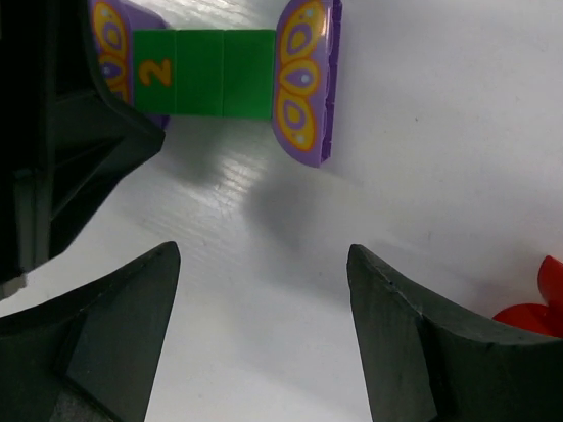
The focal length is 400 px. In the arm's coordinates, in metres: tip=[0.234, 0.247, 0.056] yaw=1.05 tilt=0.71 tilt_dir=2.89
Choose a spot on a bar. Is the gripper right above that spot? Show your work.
Bar: at (212, 72)
Going straight down, the gripper lands at: (285, 226)
Gap right in the picture ≈ -0.021 m
Gap up in the picture ≈ 0.066 m
Picture right, in the arm's axes = (cos(yaw), sin(yaw)) = (cos(1.05), sin(1.05)) = (0.498, 0.867)
Picture up, in the arm's axes = (-sin(yaw), cos(yaw)) = (-0.867, 0.498)
Move = gap right × picture right + gap up × picture up = -0.021 × (0.498, 0.867) + 0.066 × (-0.867, 0.498) = (-0.068, 0.015) m
Goal = tip + move = (0.234, 0.247) + (-0.068, 0.015) = (0.166, 0.262) m
Length of the move = √((-0.068)² + 0.015²) = 0.070 m
Lined up (within 0.02 m)? 0.070 ≥ 0.02, so no
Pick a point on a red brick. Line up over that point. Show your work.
Red brick: at (554, 303)
Going straight down, the gripper lands at: (285, 226)
Gap right in the picture ≈ 0.114 m
Gap up in the picture ≈ -0.024 m
Picture right, in the arm's axes = (cos(yaw), sin(yaw)) = (cos(1.05), sin(1.05)) = (0.498, 0.867)
Picture up, in the arm's axes = (-sin(yaw), cos(yaw)) = (-0.867, 0.498)
Move = gap right × picture right + gap up × picture up = 0.114 × (0.498, 0.867) + (-0.024) × (-0.867, 0.498) = (0.078, 0.087) m
Goal = tip + move = (0.234, 0.247) + (0.078, 0.087) = (0.312, 0.334) m
Length of the move = √(0.078² + 0.087²) = 0.117 m
Lined up before moving (within 0.02 m)? 0.117 ≥ 0.02, so no
